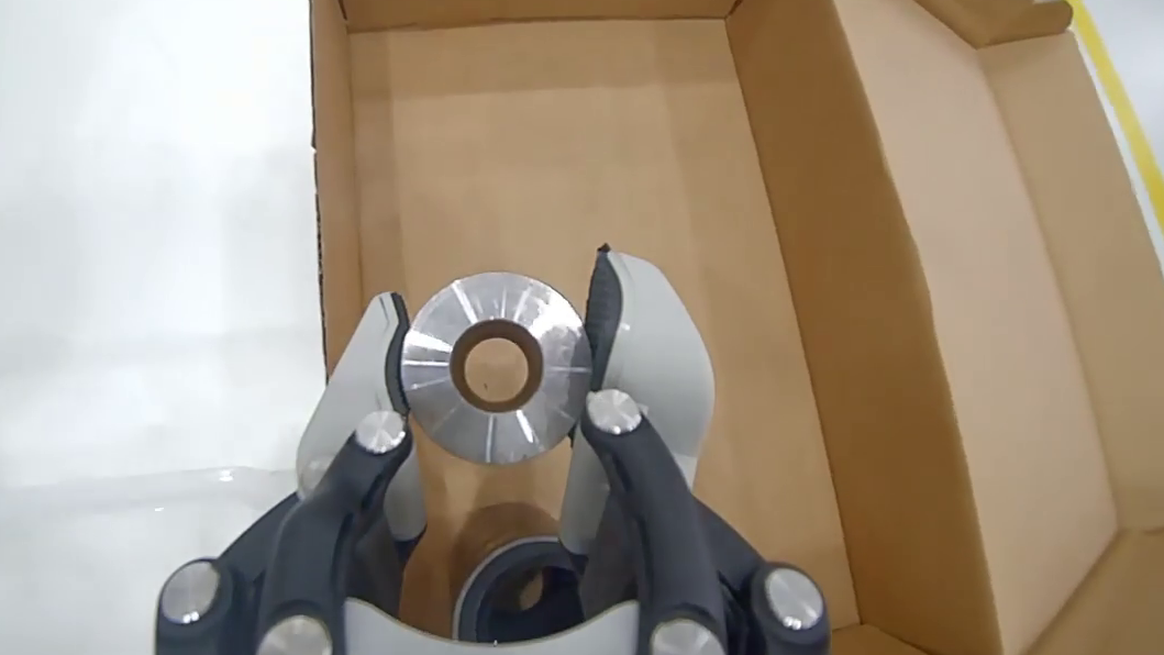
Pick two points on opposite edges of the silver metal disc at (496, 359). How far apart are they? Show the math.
Physical span ≈ 4.0 cm
Opposite edges: (496, 273), (496, 464)
Span in the image = 464 - 273 = 191 px
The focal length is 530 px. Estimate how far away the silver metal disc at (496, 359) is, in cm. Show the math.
Depth = focal length × physical span / span in the image = 530 × 4.0 / 191 = 11.1 cm
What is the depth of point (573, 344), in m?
0.113
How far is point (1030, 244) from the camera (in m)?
0.270
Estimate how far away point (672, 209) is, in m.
0.249
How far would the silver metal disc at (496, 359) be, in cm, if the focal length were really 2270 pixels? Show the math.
Depth = focal length × physical span / span in the image = 2270 × 4.0 / 191 = 47.5 cm
